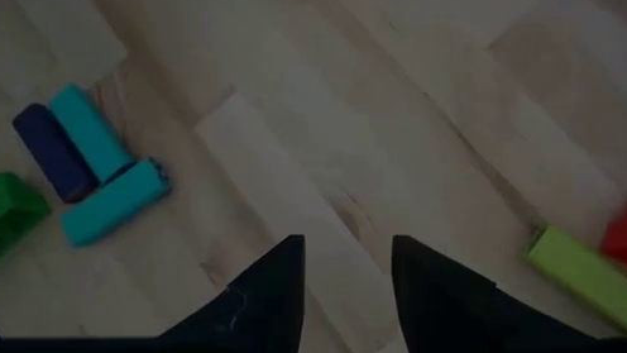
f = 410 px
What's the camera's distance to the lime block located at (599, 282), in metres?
0.220 metres
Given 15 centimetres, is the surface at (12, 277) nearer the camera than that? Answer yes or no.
No
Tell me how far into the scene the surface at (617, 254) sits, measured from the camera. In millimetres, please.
227 millimetres
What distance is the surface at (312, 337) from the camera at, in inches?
10.0 inches
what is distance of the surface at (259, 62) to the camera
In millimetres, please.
283 millimetres
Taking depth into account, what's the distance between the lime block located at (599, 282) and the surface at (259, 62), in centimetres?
24.4 centimetres
